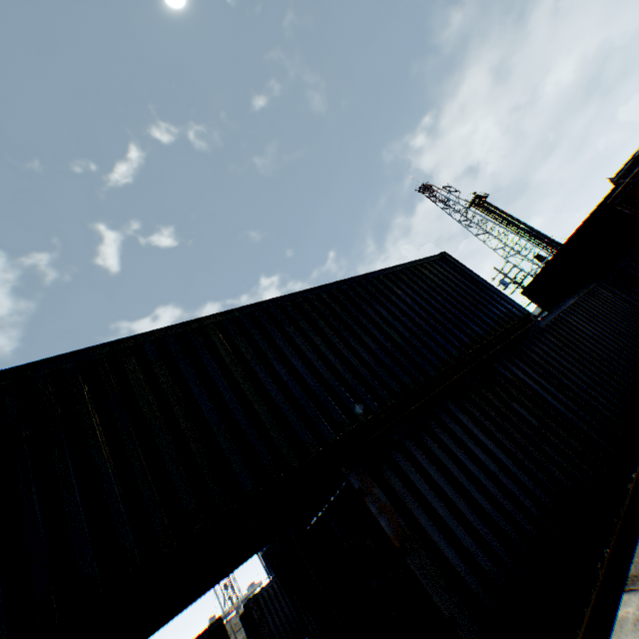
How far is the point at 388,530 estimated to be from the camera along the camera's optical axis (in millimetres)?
3605

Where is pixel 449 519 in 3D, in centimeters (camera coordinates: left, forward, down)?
(-160, 393, 246)

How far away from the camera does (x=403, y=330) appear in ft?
20.5

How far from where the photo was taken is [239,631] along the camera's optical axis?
36688 mm

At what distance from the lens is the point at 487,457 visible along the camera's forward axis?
4711 millimetres

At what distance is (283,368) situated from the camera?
4848 mm

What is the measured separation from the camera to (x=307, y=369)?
16.3 ft

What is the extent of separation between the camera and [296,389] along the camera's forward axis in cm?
464

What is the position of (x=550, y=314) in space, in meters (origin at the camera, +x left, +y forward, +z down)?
(-6.10, 8.43, -0.14)

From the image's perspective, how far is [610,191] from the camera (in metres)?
17.3

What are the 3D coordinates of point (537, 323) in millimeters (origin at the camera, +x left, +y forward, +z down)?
(-5380, 7879, 111)

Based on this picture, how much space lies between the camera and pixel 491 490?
4.35 m

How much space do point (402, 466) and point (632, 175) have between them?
635cm

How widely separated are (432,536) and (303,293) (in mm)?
4303
